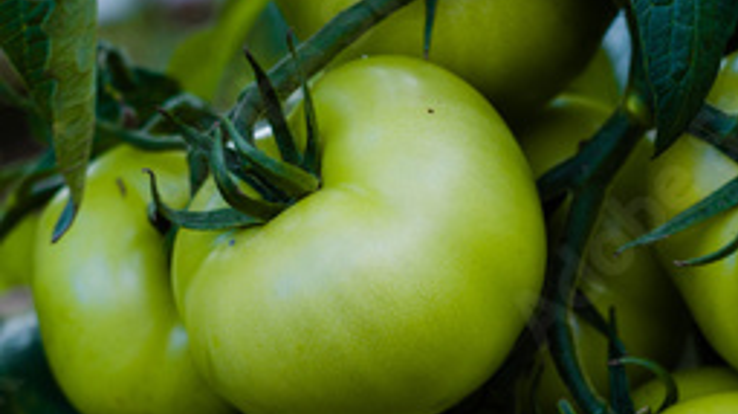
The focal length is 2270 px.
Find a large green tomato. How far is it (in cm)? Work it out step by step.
Position in the image: (374, 262)
Edge pixels: (244, 409), (499, 117)
Apparent size = sqrt((499 - 244)^2 + (409 - 117)^2) = 388 px
Actual size ≈ 7.4 cm
Distance = focal length * actual size / apparent size = 2270 * 7.4 / 388 = 43.3 cm
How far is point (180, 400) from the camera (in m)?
0.49
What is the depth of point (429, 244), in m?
0.43
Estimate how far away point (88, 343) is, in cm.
49.2
